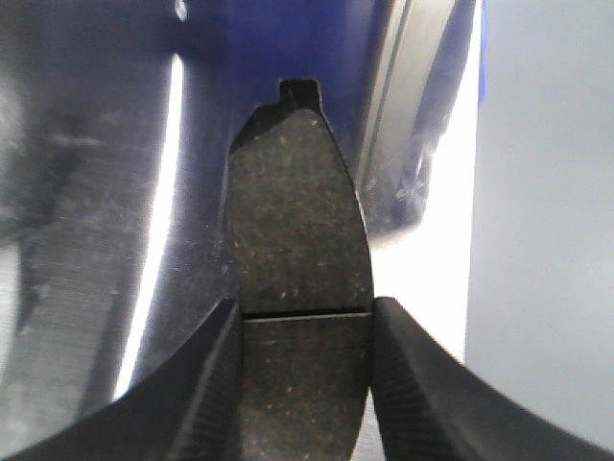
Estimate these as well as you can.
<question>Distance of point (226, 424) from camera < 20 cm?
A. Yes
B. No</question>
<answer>A</answer>
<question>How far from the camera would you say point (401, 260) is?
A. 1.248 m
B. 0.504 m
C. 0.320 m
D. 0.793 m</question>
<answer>C</answer>
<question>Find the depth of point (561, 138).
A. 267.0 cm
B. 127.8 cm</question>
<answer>B</answer>
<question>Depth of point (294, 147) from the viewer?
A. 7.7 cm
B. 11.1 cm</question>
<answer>B</answer>
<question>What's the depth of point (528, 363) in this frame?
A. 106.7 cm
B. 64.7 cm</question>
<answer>A</answer>
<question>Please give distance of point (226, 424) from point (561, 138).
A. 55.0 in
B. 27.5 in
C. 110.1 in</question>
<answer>A</answer>
